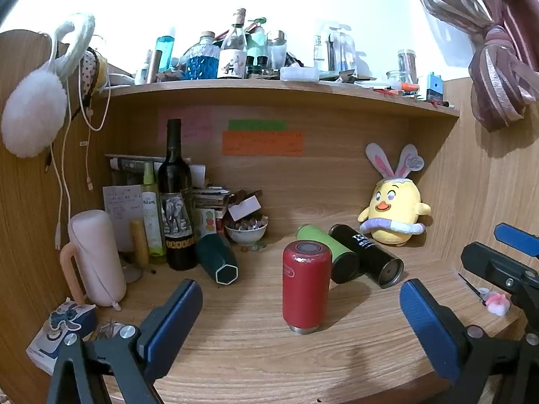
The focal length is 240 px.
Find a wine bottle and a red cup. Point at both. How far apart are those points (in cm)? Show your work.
Wine bottle: pixel (173, 175), depth: about 38.9 cm
Red cup: pixel (306, 260), depth: about 26.8 cm
Difference in the image plane: about 27.0 cm
Depth difference = 38.9 - 26.8 = 12.1 cm
Total distance = sqrt(difference in the image plane^2 + depth difference^2) = sqrt(27.0^2 + 12.1^2) = 29.6 cm
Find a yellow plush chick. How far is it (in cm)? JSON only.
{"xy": [391, 215], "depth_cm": 56.2}
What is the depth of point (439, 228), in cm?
53.9
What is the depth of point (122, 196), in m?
0.393
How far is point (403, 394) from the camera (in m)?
0.206
